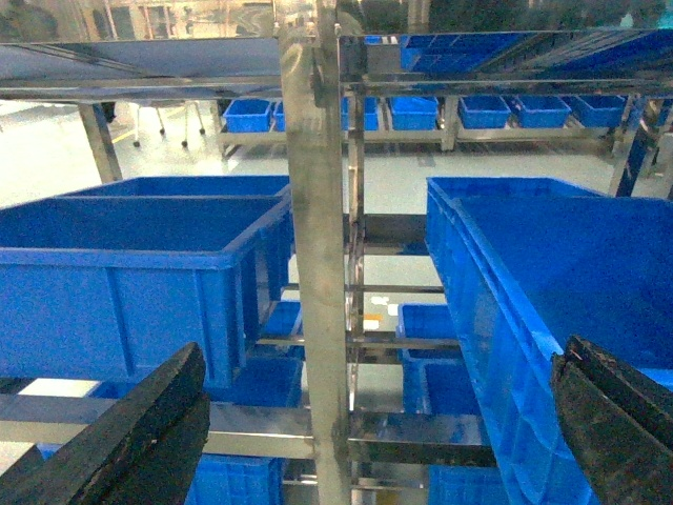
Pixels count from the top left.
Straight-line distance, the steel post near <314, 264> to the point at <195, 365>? 234 millimeters
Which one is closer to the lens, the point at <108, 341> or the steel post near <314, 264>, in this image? the steel post near <314, 264>
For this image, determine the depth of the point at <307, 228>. 313 millimeters
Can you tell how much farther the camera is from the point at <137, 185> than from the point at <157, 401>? 993 millimeters
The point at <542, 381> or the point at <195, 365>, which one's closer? the point at <195, 365>
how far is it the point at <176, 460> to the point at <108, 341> 467 millimeters
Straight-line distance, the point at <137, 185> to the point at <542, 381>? 1055 millimeters
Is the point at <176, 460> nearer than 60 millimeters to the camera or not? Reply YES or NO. NO
